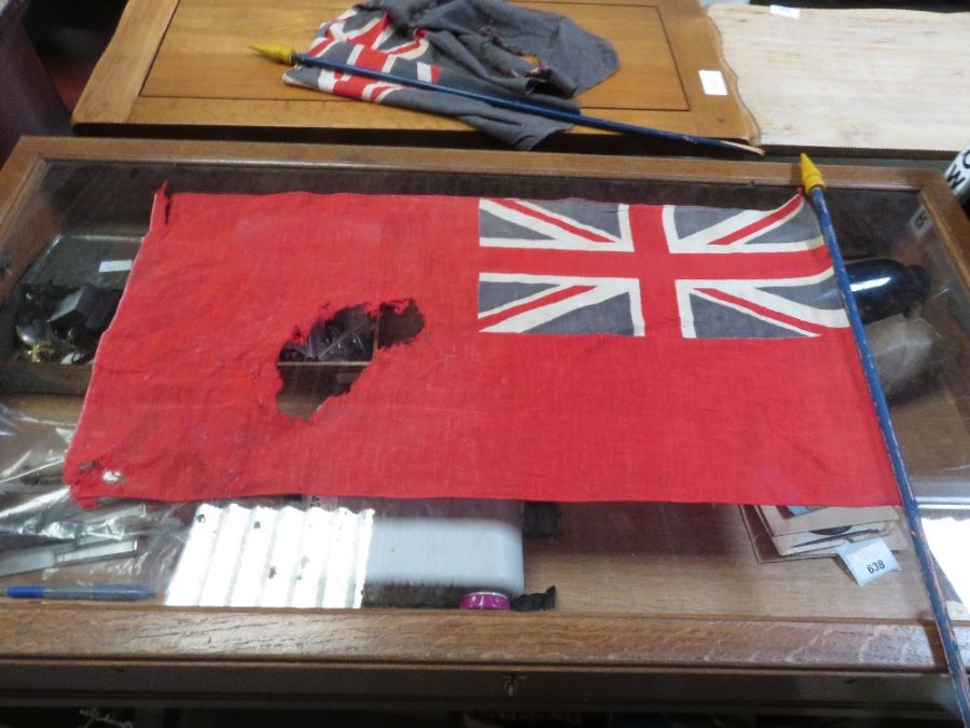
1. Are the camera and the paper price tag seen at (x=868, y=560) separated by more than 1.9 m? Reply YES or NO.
NO.
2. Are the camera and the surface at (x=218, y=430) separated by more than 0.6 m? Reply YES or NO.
YES.
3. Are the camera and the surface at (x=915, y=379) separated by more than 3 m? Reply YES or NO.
NO.
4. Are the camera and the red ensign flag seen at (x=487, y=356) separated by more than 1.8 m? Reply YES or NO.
NO.
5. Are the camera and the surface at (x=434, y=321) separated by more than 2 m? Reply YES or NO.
NO.
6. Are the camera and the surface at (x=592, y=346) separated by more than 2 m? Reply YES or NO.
NO.
